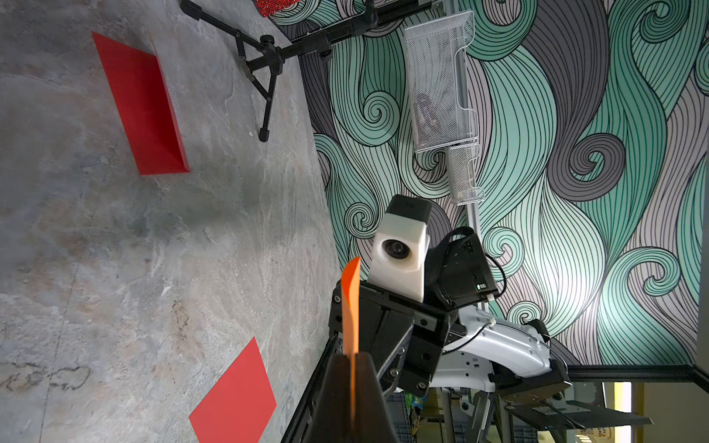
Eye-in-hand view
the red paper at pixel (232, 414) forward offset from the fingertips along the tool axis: 11.4 centimeters
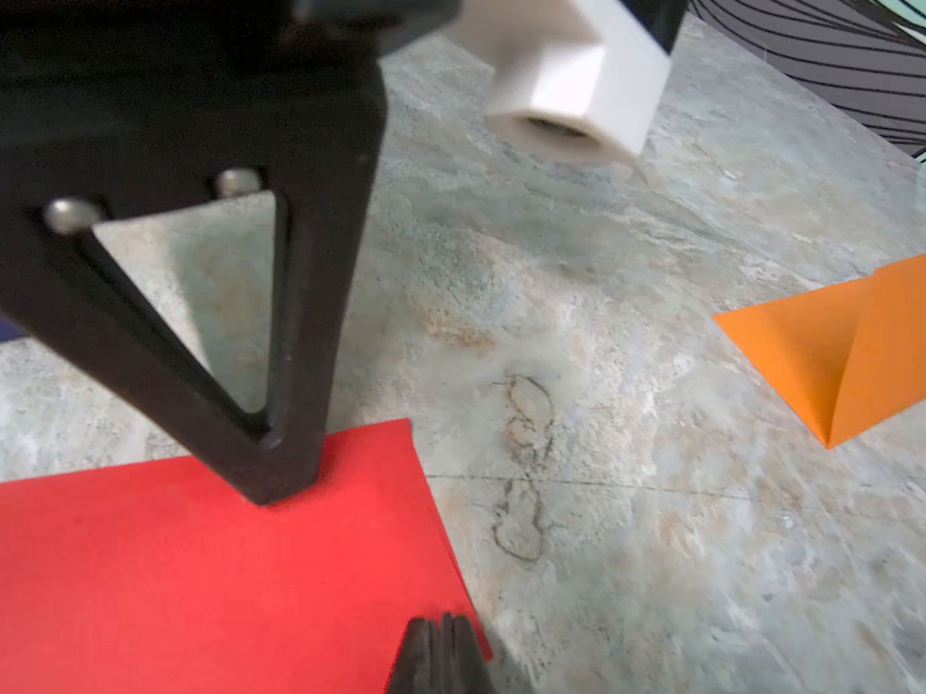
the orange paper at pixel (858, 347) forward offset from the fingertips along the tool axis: 7.5 centimeters
